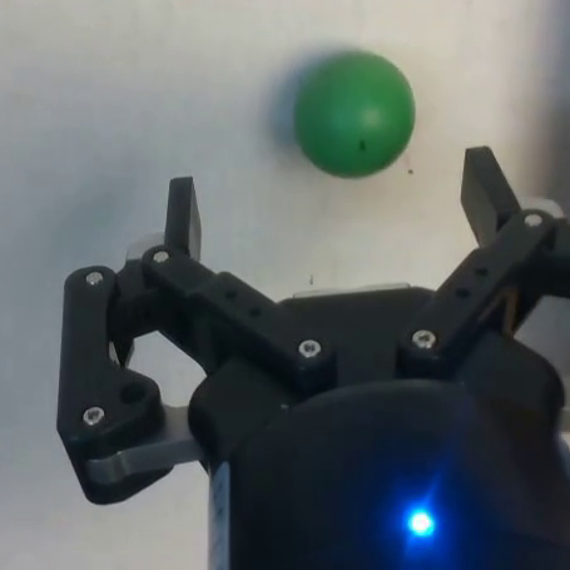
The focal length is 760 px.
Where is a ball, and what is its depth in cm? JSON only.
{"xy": [355, 113], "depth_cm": 25.5}
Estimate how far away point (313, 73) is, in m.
0.283
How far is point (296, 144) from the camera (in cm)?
30.5
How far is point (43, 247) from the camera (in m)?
0.329
